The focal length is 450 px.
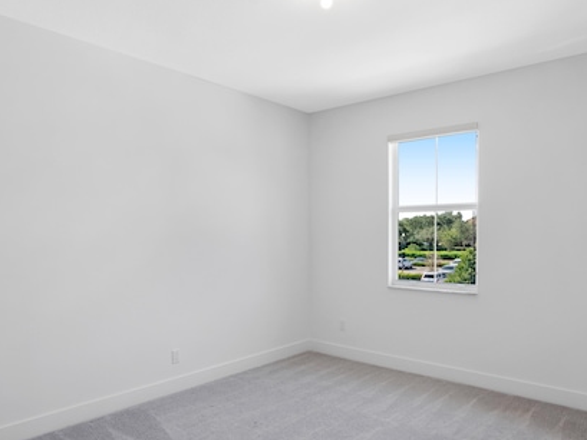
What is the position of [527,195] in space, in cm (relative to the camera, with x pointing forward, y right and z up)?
(379, 191, 19)

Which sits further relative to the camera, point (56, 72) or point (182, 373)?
point (182, 373)

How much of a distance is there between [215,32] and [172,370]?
8.82 ft

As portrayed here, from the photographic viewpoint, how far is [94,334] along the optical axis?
10.5ft

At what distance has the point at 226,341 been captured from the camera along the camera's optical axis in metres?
4.20

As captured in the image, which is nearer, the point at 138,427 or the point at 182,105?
the point at 138,427

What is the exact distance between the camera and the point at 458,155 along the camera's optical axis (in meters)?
4.27

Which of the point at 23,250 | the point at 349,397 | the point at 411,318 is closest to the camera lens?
the point at 23,250

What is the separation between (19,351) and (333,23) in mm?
2985

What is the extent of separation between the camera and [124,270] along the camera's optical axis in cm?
341

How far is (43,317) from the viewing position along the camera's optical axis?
2.94 m

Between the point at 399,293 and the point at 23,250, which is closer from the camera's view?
the point at 23,250

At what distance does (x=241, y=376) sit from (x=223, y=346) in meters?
0.34

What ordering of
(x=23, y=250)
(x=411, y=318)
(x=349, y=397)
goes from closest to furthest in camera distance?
(x=23, y=250)
(x=349, y=397)
(x=411, y=318)

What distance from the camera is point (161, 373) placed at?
363 cm

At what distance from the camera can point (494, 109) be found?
396 cm

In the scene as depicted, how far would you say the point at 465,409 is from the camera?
3447mm

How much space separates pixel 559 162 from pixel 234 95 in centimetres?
285

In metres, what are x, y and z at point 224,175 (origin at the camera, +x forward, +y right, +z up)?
(4.26, -0.66, 0.42)

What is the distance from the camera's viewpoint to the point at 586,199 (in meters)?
3.51

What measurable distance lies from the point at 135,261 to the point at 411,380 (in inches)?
105

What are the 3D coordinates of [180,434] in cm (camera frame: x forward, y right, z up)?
(292, -77, -146)

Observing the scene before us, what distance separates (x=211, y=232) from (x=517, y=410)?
9.46ft
